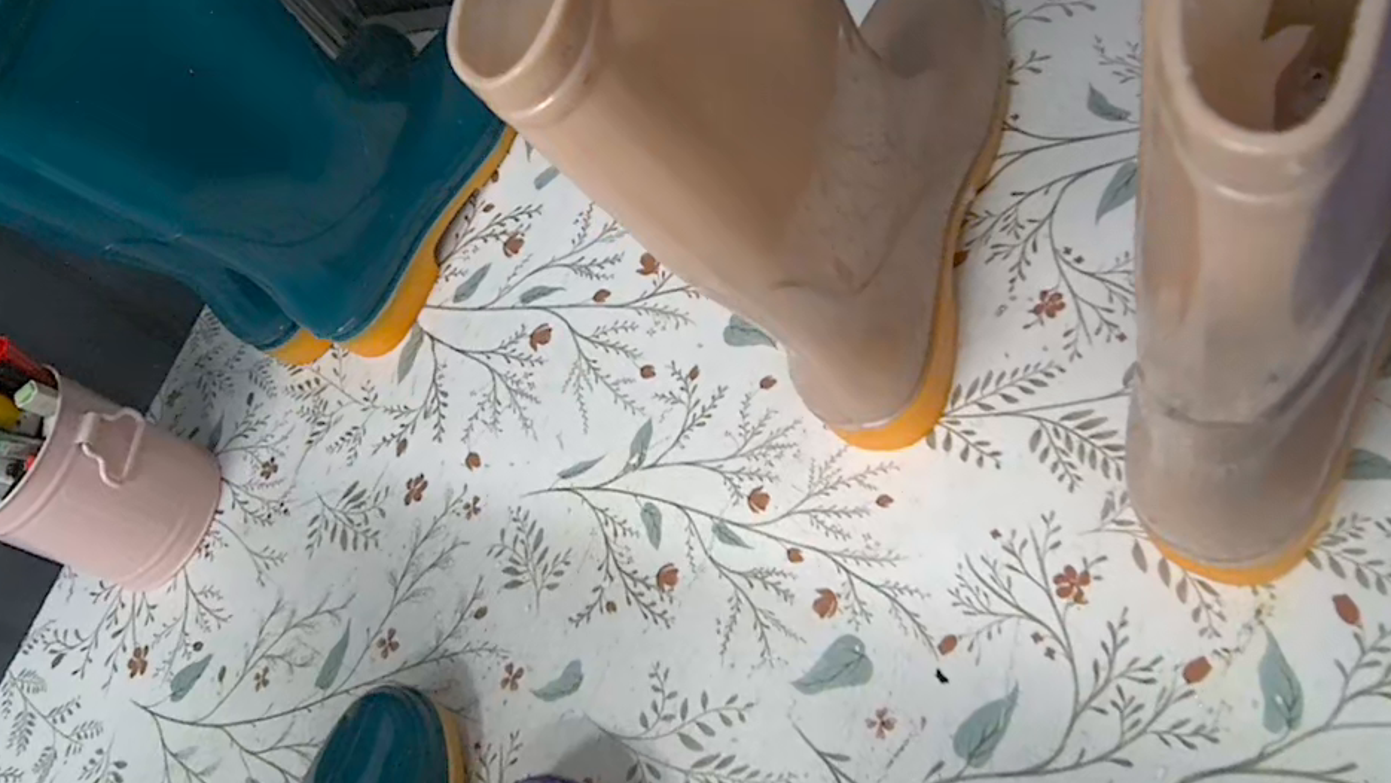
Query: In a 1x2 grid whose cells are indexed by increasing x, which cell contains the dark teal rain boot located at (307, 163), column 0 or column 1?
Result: Column 0.
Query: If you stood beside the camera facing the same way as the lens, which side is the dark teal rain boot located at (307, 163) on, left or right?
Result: Left.
